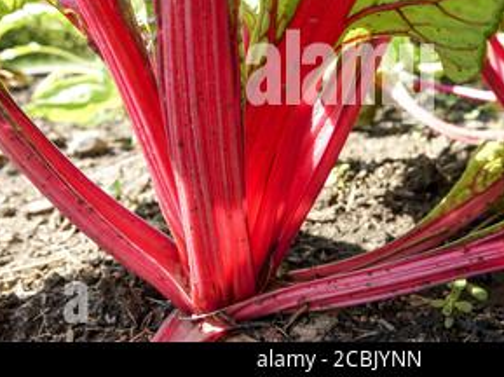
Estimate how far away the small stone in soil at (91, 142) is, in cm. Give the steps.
Edges: (66, 147), (109, 143)
Actual size ~ 3.4 cm
Size in pixels = sqrt((109 - 66)**2 + (147 - 143)**2) = 43 px
Focal length ~ 1020 px
Distance = focal length * actual size / size in pixels = 1020 * 3.4 / 43 = 80.7 cm
